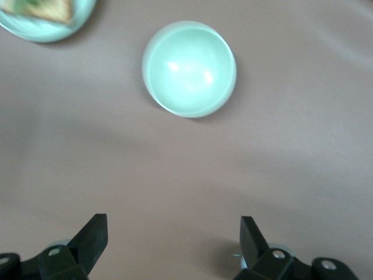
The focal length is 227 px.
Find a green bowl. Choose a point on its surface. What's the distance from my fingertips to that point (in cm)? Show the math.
Where the fingertips would meet: at (174, 228), depth ≈ 16.4 cm
Green bowl: at (189, 69), depth ≈ 37.9 cm
Forward = object depth - fingertip depth = 37.9 - 16.4 = 21.5 cm
Right of the fingertips ≈ 1.3 cm
Down from the fingertips ≈ -18.5 cm
Straight-line distance = √(forward² + right² + down²) = √(21.5² + 1.3² + (-18.5)²) = 28.4 cm
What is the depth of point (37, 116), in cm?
41.2
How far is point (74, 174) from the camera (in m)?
0.424
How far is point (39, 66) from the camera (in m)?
0.400
